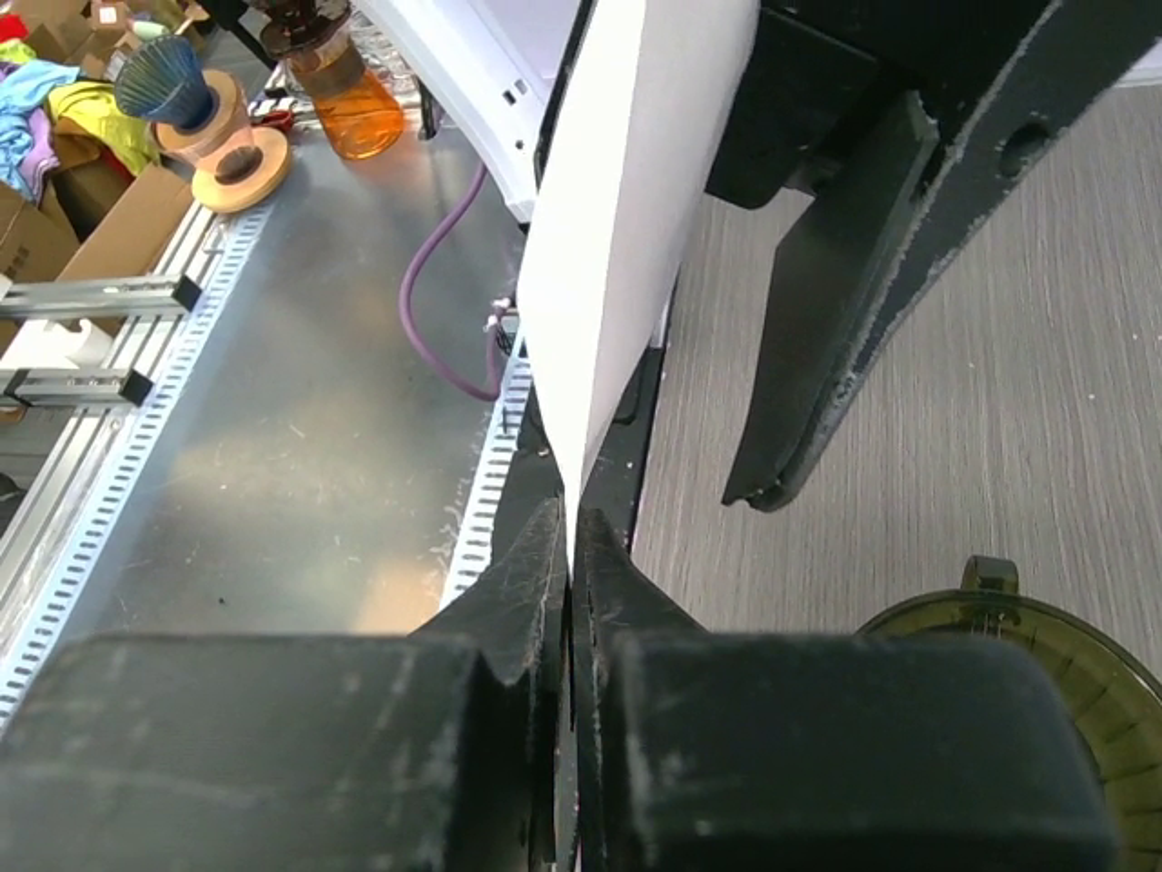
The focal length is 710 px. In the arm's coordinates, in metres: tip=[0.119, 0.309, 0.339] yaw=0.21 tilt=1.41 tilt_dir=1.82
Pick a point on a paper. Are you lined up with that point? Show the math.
Paper: at (659, 68)
Going straight down, the gripper lands at: (707, 733)
Gap right in the picture ≈ 0.031 m (as if seen from straight overhead; perspective puts the point's pixel left of the landing spot)
Gap up in the picture ≈ 0.036 m
Picture right, in the arm's axes = (cos(yaw), sin(yaw)) = (cos(0.21), sin(0.21)) = (0.978, 0.208)
Picture up, in the arm's axes = (-sin(yaw), cos(yaw)) = (-0.208, 0.978)
Move = gap right × picture right + gap up × picture up = 0.031 × (0.978, 0.208) + 0.036 × (-0.208, 0.978) = (0.023, 0.042) m
New position = tip + move = (0.119, 0.309) + (0.023, 0.042) = (0.142, 0.351) m
Distance to move = √(0.023² + 0.042²) = 0.048 m
Lined up (within 0.02 m)? 0.048 ≥ 0.02, so no
